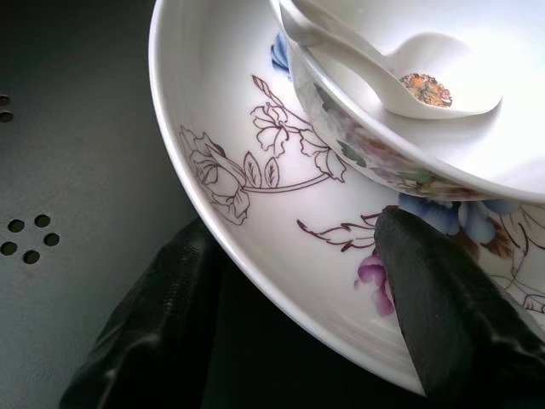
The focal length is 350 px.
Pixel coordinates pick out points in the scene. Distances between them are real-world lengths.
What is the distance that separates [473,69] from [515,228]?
0.067 meters

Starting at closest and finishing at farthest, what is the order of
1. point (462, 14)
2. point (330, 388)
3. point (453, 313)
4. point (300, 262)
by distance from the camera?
point (453, 313) → point (330, 388) → point (300, 262) → point (462, 14)

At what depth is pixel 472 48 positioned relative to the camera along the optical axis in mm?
140

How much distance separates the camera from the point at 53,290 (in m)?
0.100

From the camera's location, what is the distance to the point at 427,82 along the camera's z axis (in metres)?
0.144

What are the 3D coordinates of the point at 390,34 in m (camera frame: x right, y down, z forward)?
(0.048, -0.066, 0.138)

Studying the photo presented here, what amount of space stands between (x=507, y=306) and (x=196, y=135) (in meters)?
0.090

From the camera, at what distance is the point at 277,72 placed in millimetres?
127

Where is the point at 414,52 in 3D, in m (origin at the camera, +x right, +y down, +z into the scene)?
(0.060, -0.061, 0.144)

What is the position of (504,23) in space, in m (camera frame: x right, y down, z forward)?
(0.088, -0.066, 0.130)

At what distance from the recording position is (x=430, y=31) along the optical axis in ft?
0.456

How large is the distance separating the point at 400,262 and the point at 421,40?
105 mm

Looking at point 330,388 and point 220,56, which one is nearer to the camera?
point 330,388

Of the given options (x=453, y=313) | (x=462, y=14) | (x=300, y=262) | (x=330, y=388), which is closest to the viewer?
(x=453, y=313)

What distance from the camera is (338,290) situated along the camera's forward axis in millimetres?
103

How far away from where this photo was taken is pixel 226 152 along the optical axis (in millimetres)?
112

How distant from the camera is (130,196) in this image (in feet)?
0.373

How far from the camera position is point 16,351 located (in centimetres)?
9.2

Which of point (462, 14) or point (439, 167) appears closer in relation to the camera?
point (439, 167)

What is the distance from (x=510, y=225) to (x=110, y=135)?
5.77 inches

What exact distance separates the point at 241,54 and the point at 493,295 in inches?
4.29

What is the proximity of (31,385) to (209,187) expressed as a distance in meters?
0.069

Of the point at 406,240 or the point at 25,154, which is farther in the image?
the point at 25,154
